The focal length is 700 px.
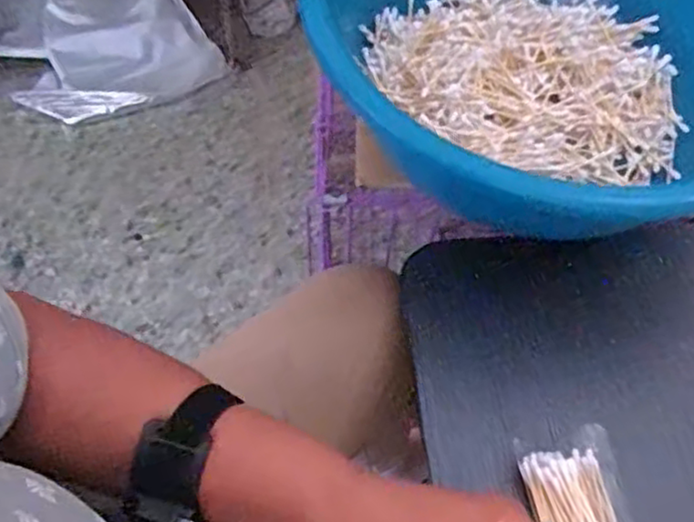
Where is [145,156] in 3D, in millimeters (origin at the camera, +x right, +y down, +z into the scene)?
(-352, -181, 1235)

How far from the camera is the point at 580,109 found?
2.072ft

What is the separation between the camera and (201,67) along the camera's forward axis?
1300 mm

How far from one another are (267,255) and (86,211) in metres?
0.310

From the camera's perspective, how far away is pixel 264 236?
1172mm

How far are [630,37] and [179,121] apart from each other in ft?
2.674

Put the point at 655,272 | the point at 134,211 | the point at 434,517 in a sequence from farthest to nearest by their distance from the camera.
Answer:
the point at 134,211 → the point at 655,272 → the point at 434,517

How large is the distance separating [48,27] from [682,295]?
114.0 centimetres

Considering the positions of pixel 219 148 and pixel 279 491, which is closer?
pixel 279 491

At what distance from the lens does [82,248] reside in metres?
1.144

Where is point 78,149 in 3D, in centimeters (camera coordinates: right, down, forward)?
(-45.8, -19.0, 121.0)

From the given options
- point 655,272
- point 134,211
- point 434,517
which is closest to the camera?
point 434,517

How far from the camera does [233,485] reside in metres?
0.338

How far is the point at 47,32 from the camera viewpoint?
1.265 meters

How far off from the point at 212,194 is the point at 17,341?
2.881 ft

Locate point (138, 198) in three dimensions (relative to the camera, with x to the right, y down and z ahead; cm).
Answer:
(-35.1, -10.4, 118.5)

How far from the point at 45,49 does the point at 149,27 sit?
0.188 metres

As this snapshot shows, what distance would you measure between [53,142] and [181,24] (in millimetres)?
313

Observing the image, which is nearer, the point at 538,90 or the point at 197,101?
the point at 538,90

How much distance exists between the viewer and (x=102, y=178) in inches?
47.04

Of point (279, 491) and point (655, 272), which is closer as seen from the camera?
point (279, 491)

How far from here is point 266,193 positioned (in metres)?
1.211

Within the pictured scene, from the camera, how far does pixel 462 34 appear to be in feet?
2.065
